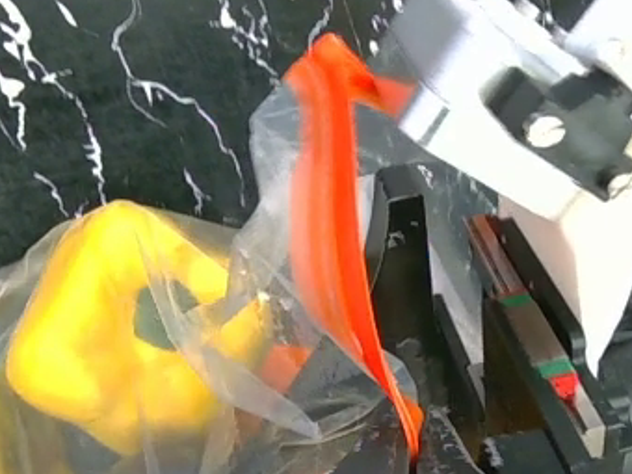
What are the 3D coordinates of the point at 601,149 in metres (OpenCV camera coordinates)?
(0.049, -0.015, 0.122)

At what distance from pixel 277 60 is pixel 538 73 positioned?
0.833 feet

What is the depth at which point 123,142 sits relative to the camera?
0.325m

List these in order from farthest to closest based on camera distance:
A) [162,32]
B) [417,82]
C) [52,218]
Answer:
[162,32] → [52,218] → [417,82]

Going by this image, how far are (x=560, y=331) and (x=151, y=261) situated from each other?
0.157 m

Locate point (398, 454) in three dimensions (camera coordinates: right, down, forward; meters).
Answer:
(0.013, 0.034, 0.111)

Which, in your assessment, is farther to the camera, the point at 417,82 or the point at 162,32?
the point at 162,32

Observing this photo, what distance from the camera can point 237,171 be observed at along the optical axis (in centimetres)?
34.2

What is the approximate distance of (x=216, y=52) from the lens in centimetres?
34.8

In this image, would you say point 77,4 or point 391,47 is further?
point 77,4

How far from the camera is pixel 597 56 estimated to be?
0.375 feet

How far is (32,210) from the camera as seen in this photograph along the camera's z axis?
0.306 m

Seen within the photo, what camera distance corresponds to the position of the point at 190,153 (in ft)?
1.099

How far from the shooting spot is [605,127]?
0.395 feet

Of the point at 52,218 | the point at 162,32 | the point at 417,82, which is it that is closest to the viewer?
the point at 417,82

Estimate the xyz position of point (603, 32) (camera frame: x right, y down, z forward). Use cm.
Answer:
(4.6, -3.3, 11.5)

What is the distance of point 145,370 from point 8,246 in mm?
92

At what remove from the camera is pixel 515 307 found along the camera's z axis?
0.152 m

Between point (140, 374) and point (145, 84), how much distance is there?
0.141 metres

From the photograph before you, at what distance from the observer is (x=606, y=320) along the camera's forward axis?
0.144m

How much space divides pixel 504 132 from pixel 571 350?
0.161ft

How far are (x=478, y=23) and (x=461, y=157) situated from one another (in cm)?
2.1

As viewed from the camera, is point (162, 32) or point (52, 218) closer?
point (52, 218)
